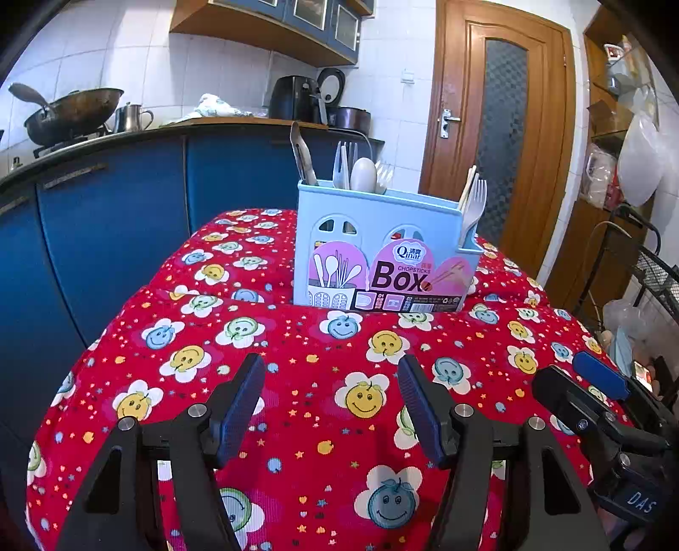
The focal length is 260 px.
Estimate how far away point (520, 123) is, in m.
0.931
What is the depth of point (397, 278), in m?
0.234
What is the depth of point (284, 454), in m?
0.125
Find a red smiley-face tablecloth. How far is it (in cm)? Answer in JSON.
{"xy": [323, 382], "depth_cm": 17.5}
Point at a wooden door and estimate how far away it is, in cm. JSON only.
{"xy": [501, 140], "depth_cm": 103.9}
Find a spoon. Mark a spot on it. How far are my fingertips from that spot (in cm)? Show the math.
Where the fingertips would meet: at (333, 358), depth ~ 13.1 cm
Spoon: at (363, 175), depth ~ 24.0 cm
Forward = object depth - fingertip depth = 24.0 - 13.1 = 10.9 cm
Right of the fingertips ~ 2.9 cm
Down from the fingertips ~ -14.8 cm
Total distance = sqrt(forward**2 + right**2 + down**2) = sqrt(10.9**2 + 2.9**2 + (-14.8)**2) = 18.6 cm
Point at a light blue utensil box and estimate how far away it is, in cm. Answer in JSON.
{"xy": [384, 250], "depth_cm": 22.0}
